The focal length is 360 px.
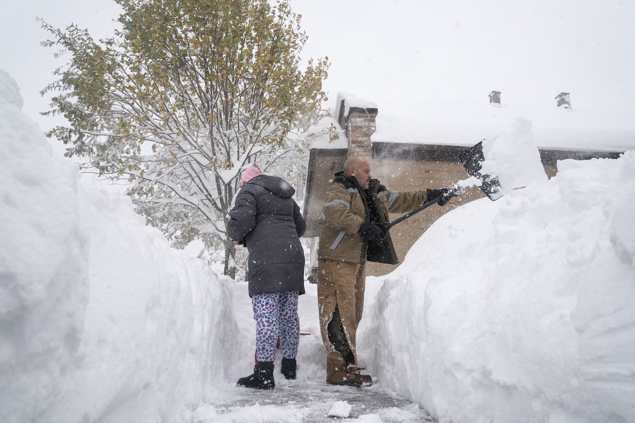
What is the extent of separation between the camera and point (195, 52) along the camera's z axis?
5.66 meters

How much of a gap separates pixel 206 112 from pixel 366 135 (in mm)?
2822

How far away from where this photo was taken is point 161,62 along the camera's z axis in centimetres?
589

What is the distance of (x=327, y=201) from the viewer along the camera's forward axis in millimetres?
3271

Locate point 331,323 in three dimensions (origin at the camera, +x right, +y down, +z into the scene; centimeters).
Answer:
(12, 94, 305)

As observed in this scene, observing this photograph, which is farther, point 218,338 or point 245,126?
point 245,126

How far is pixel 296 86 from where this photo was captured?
6430 mm

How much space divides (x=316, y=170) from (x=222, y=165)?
6.16 ft

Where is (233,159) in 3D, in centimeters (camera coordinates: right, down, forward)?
(-147, -92, 631)

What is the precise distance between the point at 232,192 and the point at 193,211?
6.74 feet

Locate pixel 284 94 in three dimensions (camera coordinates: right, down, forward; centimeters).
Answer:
(-53, -188, 579)

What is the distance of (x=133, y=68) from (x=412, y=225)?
17.7ft

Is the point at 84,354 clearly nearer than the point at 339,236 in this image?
Yes

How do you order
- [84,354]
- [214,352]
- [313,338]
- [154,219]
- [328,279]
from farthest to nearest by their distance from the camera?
[154,219] → [313,338] → [328,279] → [214,352] → [84,354]

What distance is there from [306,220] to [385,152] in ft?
11.5

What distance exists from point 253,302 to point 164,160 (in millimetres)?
5015

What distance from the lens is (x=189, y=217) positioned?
870 cm

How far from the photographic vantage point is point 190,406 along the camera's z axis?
194 centimetres

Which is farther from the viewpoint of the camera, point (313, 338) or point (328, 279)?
point (313, 338)

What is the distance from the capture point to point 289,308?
9.89 feet

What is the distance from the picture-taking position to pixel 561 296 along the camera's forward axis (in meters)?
1.36

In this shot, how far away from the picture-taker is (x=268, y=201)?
9.90 feet

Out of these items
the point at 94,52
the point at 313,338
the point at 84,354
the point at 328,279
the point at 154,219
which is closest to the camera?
the point at 84,354
